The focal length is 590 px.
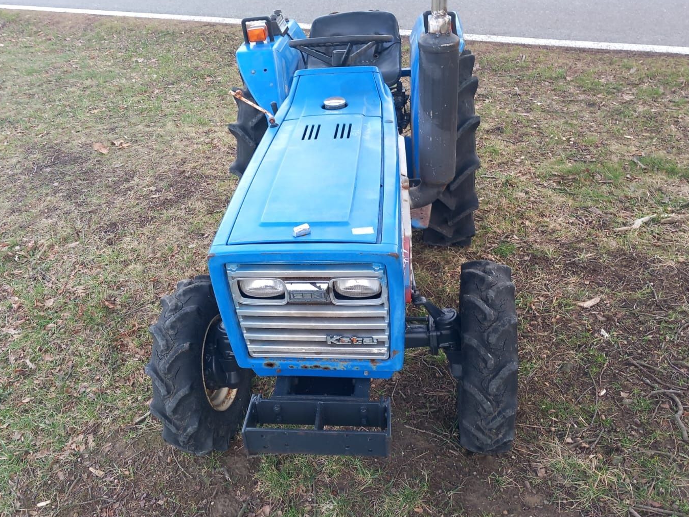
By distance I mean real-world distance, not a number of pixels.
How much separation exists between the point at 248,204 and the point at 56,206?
11.3ft

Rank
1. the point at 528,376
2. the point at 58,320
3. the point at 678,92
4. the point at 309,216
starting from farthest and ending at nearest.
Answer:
1. the point at 678,92
2. the point at 58,320
3. the point at 528,376
4. the point at 309,216

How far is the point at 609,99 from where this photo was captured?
19.6 feet

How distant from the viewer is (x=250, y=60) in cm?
390

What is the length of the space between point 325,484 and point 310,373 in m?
0.62

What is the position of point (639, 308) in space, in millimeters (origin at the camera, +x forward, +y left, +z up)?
(3738, -1826, -306)

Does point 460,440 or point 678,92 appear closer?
point 460,440

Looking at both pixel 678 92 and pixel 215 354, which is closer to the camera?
pixel 215 354

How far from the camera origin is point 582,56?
669 centimetres

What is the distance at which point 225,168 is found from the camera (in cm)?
548

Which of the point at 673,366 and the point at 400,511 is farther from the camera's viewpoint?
the point at 673,366

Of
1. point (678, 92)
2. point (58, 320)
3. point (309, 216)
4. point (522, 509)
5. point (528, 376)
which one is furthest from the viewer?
point (678, 92)

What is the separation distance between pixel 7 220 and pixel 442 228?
376 cm

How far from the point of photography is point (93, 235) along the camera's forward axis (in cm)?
478

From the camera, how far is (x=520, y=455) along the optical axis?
9.78ft

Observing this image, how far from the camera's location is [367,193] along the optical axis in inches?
98.3

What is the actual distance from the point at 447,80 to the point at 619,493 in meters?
2.07

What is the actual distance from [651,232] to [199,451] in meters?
3.39

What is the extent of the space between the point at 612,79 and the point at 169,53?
5618 mm

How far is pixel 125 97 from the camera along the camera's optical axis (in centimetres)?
706

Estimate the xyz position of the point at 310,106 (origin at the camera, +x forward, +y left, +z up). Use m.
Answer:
(3.17, 0.18, 0.82)

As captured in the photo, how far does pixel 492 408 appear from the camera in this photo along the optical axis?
2.69m

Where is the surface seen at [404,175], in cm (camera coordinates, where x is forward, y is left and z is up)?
(289, -29, 41)
